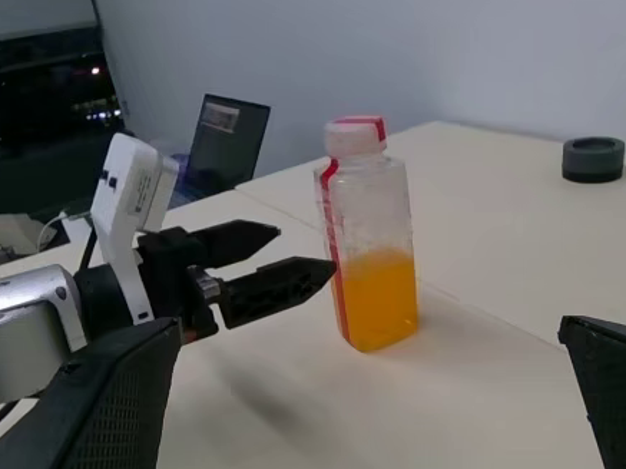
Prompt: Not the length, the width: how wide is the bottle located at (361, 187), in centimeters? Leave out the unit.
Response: 5.8

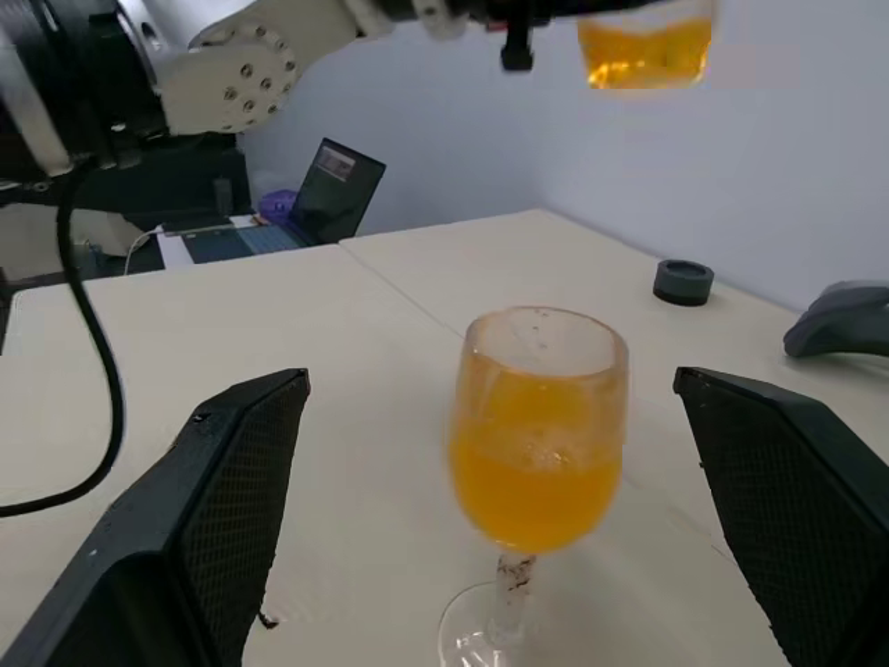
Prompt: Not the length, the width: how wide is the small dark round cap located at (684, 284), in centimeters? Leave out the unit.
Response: 6.1

